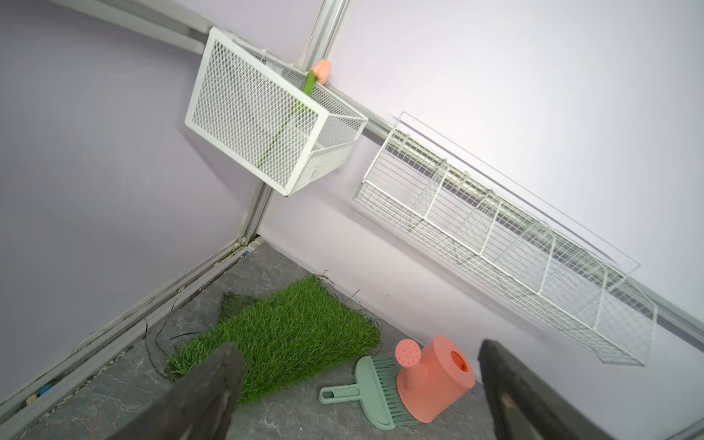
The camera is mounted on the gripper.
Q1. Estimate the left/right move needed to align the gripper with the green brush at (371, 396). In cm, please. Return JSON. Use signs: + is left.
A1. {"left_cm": -3.0}

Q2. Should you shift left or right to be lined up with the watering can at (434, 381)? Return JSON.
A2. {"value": "right"}

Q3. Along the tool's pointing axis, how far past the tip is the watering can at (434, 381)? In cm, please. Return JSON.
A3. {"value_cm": 20.8}

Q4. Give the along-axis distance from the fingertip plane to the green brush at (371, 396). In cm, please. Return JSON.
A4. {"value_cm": 20.1}

